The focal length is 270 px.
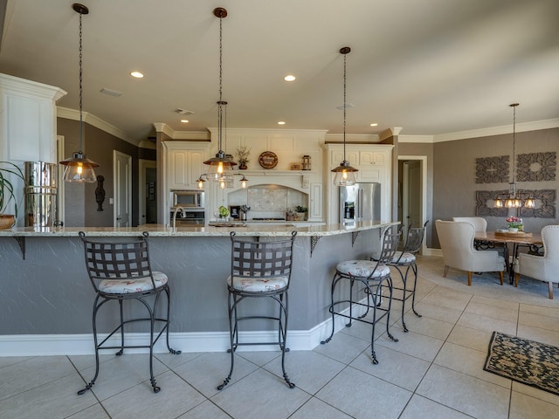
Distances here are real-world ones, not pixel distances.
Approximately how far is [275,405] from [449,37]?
3311 mm

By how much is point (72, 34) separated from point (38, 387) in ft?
9.40

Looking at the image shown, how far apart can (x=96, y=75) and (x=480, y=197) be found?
7.05m

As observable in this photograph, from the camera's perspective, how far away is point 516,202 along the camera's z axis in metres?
4.28

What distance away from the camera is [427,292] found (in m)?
3.70

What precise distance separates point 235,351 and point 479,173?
6105mm

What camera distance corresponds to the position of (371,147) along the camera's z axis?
18.6 feet

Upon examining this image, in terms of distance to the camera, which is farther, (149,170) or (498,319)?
(149,170)

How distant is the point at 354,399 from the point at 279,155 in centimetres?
465

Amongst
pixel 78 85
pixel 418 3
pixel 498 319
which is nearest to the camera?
pixel 418 3

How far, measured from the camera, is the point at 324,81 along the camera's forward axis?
3414mm

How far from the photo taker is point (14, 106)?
265 centimetres

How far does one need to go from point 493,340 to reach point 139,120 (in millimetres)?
5911

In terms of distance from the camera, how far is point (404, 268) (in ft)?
16.0

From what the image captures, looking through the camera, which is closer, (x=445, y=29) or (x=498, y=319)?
(x=445, y=29)

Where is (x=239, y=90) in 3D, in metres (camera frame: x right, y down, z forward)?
(-0.54, -1.63, 3.68)

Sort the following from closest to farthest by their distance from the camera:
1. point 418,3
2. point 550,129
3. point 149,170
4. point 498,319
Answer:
point 418,3 → point 498,319 → point 550,129 → point 149,170

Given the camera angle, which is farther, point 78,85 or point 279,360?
point 78,85

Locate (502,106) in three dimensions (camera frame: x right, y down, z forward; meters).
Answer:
(3.58, -1.65, 4.31)

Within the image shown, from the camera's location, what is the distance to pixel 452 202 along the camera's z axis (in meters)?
6.03

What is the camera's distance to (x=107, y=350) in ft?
7.18

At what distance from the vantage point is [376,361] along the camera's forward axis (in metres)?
2.07

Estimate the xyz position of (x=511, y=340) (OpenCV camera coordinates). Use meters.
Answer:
(2.09, 1.18, 2.42)
